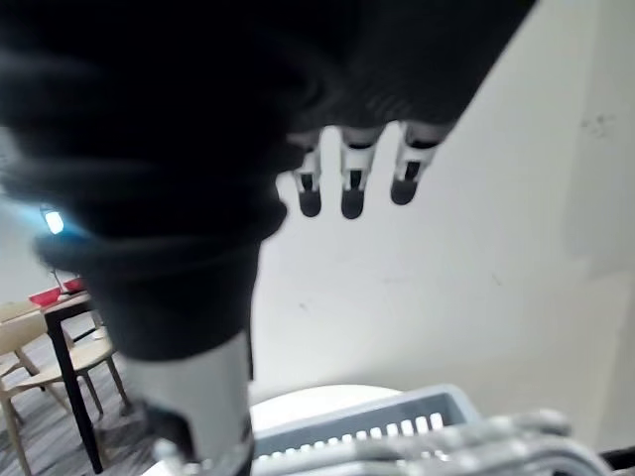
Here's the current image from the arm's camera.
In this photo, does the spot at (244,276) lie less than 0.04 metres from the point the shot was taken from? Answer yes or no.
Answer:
no
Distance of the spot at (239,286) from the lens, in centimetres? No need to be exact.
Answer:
Roughly 6 centimetres from the viewpoint.
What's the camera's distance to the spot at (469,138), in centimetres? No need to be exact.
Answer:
Maybe 42 centimetres.
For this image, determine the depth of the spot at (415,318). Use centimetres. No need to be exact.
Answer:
Close to 50 centimetres.
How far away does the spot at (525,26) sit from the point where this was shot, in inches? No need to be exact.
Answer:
Depth: 15 inches.
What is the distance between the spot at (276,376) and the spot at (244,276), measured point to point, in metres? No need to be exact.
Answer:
~0.54 metres
